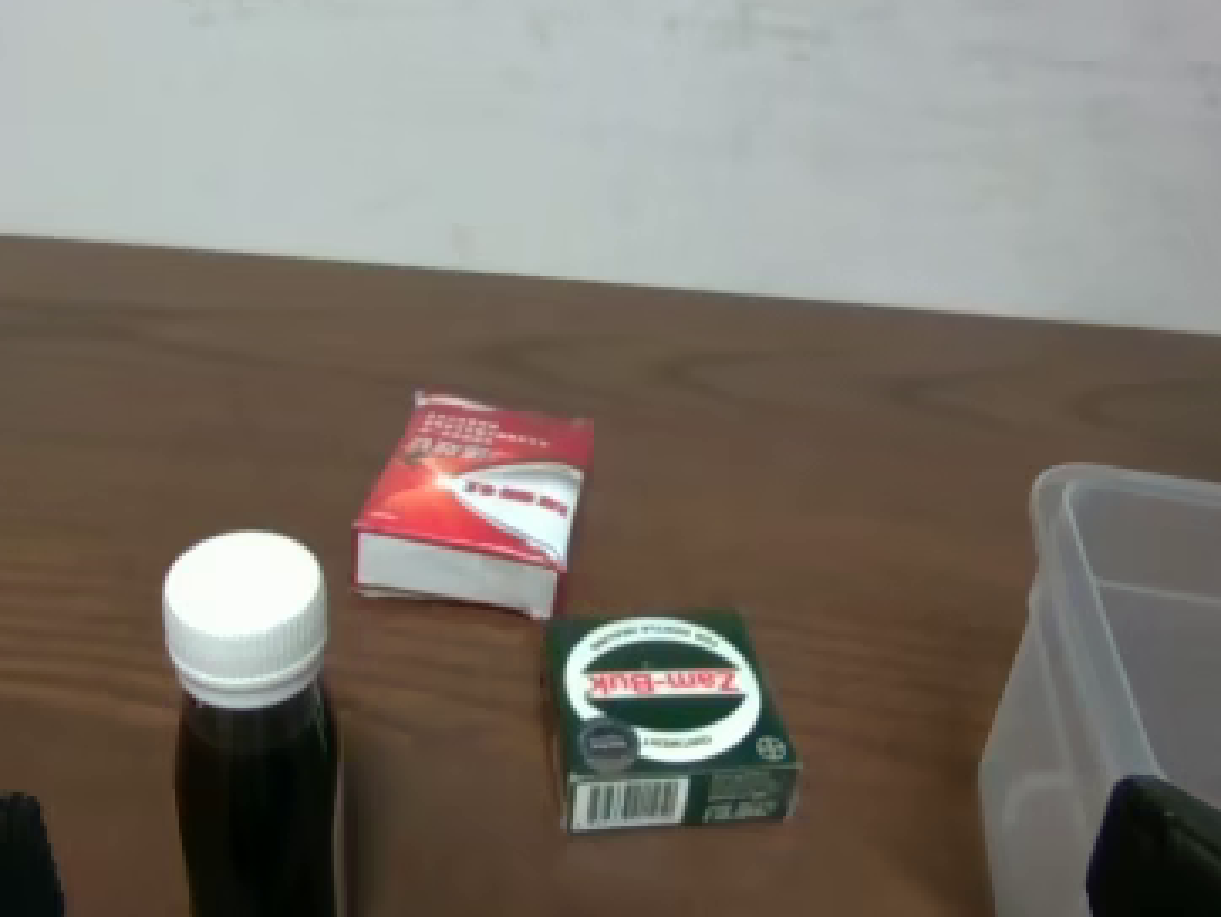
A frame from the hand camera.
(1) What distance separates the bottle from the camera?
Solution: 0.208 meters
(2) the dark green Zam-Buk box how wide
Solution: 0.061 meters
(3) What's the distance from my viewpoint to the dark green Zam-Buk box?
Solution: 0.295 meters
